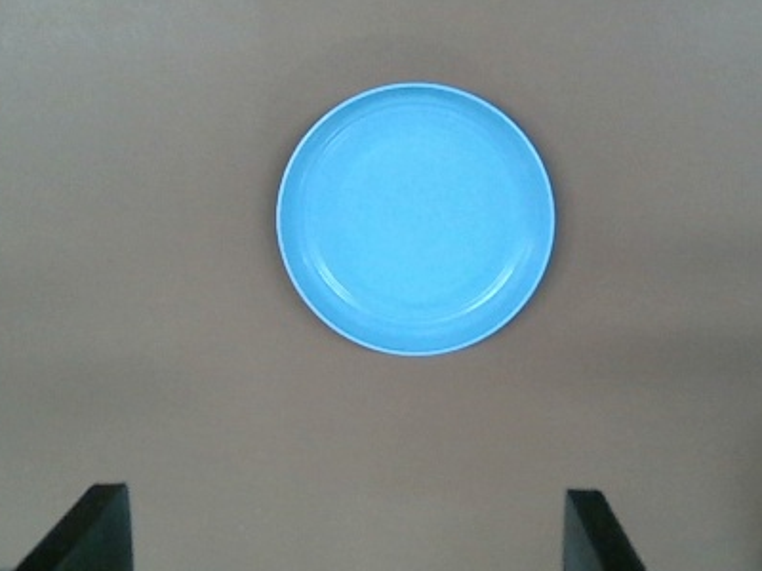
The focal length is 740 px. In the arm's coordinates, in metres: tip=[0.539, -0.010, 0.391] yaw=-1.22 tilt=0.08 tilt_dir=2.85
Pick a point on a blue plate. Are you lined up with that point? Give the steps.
Blue plate: at (418, 202)
Spot straight below the gripper: (407, 227)
Error right in the picture ≈ 0.008 m
Error up in the picture ≈ 0.018 m
Picture right, in the arm's axes = (cos(yaw), sin(yaw)) = (cos(-1.22), sin(-1.22)) = (0.344, -0.939)
Picture up, in the arm's axes = (-sin(yaw), cos(yaw)) = (0.939, 0.344)
Move = error right · picture right + error up · picture up = 0.008 · (0.344, -0.939) + 0.018 · (0.939, 0.344) = (0.020, -0.001) m
New position = tip + move = (0.539, -0.010) + (0.020, -0.001) = (0.559, -0.011) m
Length of the move = √(0.020² + (-0.001)²) = 0.02002 m
Lined up (within 0.02 m)? 0.02002 ≥ 0.02, so no
